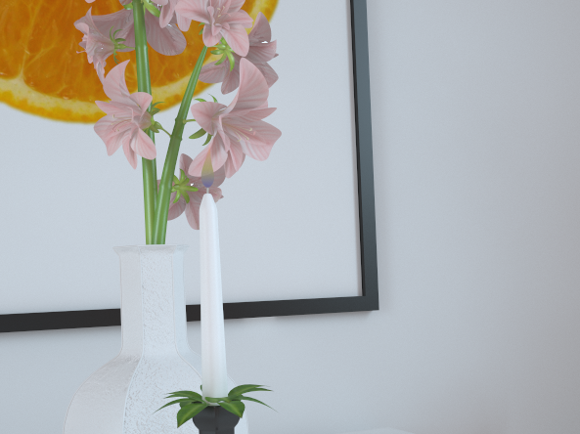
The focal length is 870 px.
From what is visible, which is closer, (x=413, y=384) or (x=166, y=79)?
(x=166, y=79)

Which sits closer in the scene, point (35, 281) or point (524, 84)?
point (35, 281)

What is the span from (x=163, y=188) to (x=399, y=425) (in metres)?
0.68

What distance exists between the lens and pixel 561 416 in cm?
136

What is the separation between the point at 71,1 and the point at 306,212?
15.8 inches

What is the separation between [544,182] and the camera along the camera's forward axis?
1379 millimetres

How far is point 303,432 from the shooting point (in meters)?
1.16

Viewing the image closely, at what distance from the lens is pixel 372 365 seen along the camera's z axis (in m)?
1.22

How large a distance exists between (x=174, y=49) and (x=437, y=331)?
673 mm

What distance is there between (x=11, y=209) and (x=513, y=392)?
2.58 ft

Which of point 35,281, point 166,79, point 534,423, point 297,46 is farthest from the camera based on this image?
point 534,423

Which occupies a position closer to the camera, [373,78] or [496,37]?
[373,78]

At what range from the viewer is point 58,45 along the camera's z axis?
3.46 ft

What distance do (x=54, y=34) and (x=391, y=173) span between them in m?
0.50

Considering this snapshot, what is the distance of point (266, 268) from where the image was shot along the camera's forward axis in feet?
3.76

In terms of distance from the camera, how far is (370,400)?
1.21m

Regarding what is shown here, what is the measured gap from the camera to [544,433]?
4.40 feet

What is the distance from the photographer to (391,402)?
48.3 inches

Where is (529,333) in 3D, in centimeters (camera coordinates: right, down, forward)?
(37, 18, 134)

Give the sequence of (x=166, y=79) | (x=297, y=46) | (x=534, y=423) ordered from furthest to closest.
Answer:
(x=534, y=423)
(x=297, y=46)
(x=166, y=79)

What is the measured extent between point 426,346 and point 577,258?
32cm

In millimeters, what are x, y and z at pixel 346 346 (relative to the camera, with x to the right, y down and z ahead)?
(79, 181, 1202)

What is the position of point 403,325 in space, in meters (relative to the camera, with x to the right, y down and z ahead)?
(0.16, 0.16, 1.24)
